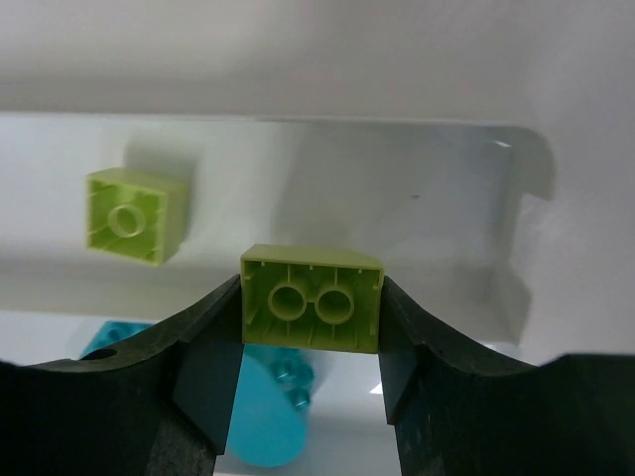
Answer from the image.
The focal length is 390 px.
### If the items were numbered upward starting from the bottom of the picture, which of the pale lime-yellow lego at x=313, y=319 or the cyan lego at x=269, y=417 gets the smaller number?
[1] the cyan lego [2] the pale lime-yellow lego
[1] the cyan lego

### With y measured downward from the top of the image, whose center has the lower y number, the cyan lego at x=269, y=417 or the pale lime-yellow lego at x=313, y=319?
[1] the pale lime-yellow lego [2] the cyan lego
[1] the pale lime-yellow lego

